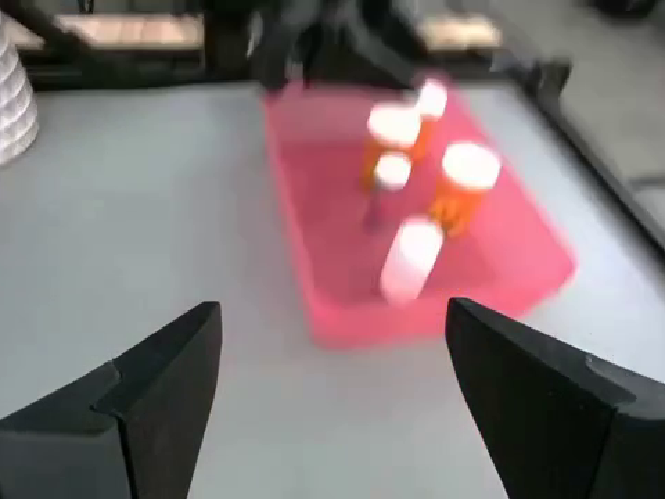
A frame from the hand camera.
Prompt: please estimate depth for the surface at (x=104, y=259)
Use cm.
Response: About 34.1 centimeters

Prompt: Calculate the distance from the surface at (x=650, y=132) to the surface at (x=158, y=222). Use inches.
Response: About 89.4 inches

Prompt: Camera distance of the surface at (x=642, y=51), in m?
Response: About 2.536 meters

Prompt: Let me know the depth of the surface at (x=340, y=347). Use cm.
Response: About 32.0 centimeters

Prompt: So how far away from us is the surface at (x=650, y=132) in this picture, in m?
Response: About 2.003 meters

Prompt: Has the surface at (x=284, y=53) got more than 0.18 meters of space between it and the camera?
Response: Yes

